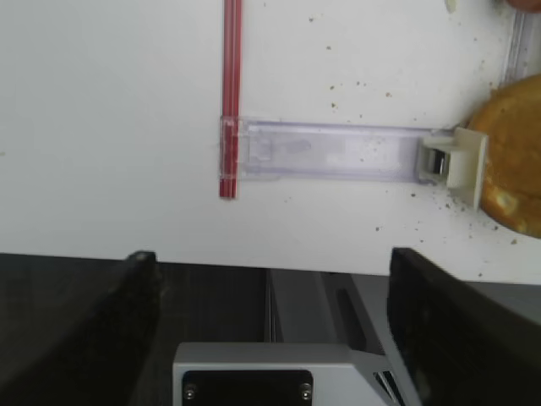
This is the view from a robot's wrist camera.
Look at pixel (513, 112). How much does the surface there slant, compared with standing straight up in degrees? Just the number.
32

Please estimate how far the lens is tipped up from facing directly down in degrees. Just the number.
16

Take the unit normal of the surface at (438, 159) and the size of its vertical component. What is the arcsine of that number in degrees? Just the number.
1

